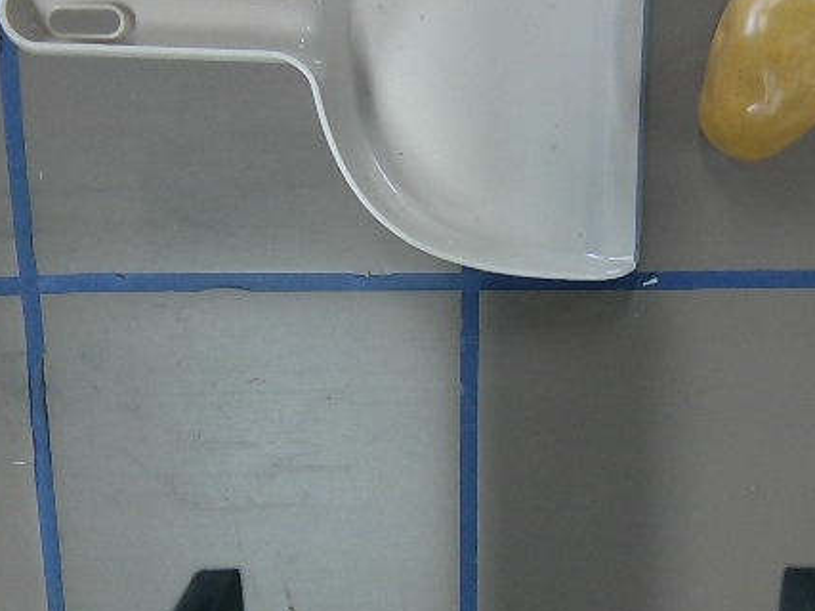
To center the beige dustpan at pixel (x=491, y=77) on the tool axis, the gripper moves 0.3 cm right and 11.9 cm up.
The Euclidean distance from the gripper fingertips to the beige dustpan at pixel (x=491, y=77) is 35.4 cm.
